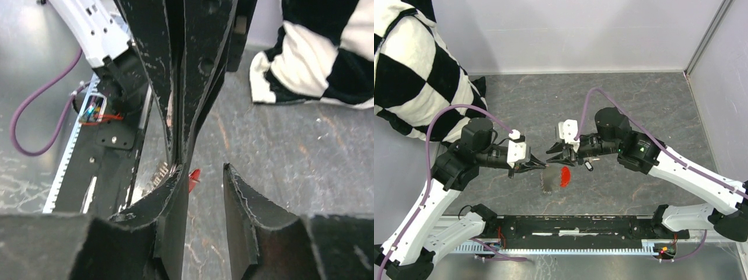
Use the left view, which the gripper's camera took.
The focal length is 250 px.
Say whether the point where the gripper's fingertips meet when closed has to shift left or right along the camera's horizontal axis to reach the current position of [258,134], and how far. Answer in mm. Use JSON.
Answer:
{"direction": "right", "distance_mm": 141}

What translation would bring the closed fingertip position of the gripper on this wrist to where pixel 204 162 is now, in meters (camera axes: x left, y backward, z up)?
(-0.023, -0.342, -0.025)

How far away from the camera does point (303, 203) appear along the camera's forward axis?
472mm

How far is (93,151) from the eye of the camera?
475 millimetres

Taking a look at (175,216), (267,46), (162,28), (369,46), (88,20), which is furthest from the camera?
(267,46)

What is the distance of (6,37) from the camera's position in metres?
0.570

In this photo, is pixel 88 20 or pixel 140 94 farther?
pixel 140 94

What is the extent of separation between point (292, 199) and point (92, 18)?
45.4 centimetres

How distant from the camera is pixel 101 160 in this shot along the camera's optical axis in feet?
1.541

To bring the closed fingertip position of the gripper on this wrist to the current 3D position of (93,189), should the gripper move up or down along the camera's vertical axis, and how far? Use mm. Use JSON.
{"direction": "down", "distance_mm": 68}

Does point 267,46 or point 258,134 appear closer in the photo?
point 258,134

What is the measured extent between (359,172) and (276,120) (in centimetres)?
20.9

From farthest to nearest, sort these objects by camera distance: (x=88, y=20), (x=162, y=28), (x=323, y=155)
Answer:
1. (x=323, y=155)
2. (x=88, y=20)
3. (x=162, y=28)

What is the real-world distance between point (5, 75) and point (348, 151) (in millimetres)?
735

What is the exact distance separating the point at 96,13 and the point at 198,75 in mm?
302

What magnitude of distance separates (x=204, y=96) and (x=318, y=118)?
1.689ft

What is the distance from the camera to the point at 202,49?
12.1 centimetres

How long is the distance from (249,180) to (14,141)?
387mm

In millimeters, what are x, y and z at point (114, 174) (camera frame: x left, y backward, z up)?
(128, -463, -62)

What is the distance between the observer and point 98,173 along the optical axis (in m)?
0.460

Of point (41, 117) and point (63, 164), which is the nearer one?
point (63, 164)

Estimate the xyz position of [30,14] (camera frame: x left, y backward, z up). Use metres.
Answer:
(0.354, -0.605, 0.286)

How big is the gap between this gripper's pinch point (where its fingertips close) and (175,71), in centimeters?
5.8

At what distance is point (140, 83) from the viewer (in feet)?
1.362

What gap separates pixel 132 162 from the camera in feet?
1.562

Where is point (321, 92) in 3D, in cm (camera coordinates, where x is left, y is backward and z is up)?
(-29.5, -53.0, 10.5)

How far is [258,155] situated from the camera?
1.669ft
